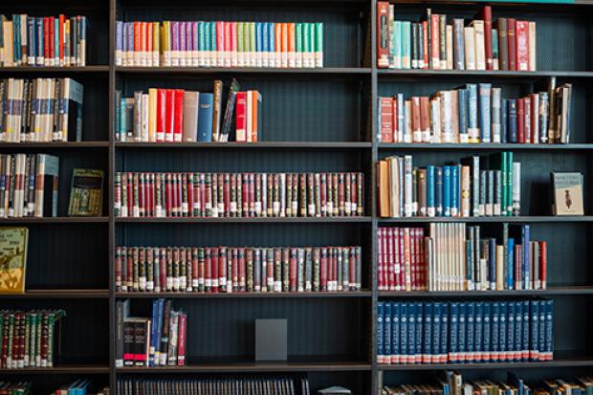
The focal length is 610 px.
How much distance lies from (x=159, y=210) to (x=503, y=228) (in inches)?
69.0

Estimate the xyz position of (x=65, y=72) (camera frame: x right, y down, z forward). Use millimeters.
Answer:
(-1173, -636, 3086)

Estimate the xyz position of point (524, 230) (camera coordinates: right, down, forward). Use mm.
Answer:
(1167, 166, 3107)

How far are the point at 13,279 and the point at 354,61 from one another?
83.2 inches

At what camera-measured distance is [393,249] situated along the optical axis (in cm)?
309

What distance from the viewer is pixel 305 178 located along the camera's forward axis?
10.1 feet

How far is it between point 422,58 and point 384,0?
1.27 ft

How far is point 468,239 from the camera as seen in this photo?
3096mm

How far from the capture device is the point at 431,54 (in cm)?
310

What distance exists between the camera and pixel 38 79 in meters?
3.04

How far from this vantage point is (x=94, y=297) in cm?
303

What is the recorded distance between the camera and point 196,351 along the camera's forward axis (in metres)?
3.30

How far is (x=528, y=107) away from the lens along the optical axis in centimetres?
313

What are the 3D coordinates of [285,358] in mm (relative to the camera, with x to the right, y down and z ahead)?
(-57, 839, 3172)

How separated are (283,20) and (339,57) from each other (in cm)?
37

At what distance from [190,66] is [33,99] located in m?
0.80

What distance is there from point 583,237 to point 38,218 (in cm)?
293

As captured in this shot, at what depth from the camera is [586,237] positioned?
3432 millimetres
